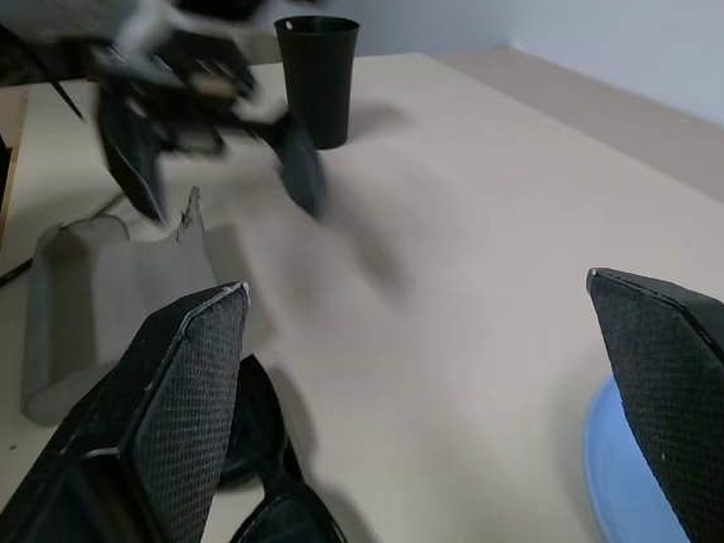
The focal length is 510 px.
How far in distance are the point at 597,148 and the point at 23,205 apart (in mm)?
574

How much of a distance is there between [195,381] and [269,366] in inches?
8.59

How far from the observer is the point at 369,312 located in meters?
0.322

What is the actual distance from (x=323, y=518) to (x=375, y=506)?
2.9 cm

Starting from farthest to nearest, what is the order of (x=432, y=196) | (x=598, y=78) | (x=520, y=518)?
(x=598, y=78)
(x=432, y=196)
(x=520, y=518)

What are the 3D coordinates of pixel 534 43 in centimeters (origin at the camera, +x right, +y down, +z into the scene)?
(27.7, -36.5, 79.4)

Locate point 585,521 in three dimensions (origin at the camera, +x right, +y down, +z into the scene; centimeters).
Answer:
(9.7, 10.9, 21.5)

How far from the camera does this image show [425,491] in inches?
8.98

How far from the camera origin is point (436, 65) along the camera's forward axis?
82.2 centimetres

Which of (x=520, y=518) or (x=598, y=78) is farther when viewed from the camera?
(x=598, y=78)

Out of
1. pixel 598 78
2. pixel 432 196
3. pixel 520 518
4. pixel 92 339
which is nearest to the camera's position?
pixel 520 518

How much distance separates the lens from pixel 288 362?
28.8 cm

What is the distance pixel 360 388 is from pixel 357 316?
2.23 inches

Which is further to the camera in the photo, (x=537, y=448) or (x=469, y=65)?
(x=469, y=65)

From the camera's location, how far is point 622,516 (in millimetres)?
211

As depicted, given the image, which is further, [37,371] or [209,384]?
[37,371]

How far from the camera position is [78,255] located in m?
0.349

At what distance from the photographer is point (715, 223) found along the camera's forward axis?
0.422 meters

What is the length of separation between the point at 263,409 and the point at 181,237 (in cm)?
18.8

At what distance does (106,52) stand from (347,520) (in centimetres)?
23.7

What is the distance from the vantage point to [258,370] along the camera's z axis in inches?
10.53

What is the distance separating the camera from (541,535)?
211mm

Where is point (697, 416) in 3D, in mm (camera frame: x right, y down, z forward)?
(47, 20, 68)
